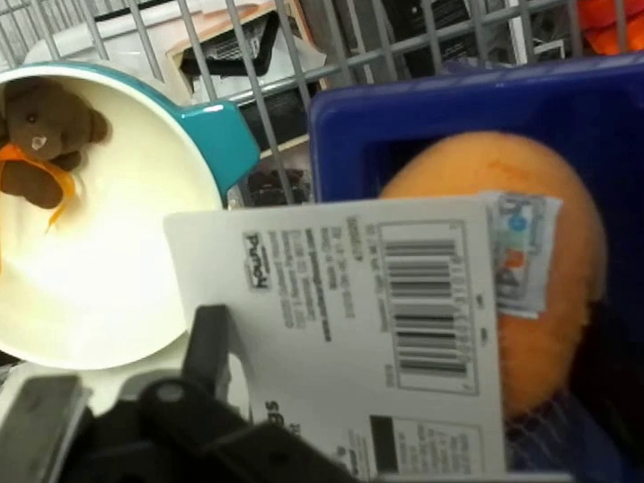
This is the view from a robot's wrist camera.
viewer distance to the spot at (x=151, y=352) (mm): 263
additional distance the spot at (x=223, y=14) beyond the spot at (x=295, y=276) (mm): 521
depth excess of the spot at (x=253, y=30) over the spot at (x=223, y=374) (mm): 513
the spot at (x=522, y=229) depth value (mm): 141
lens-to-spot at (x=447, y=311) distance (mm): 141
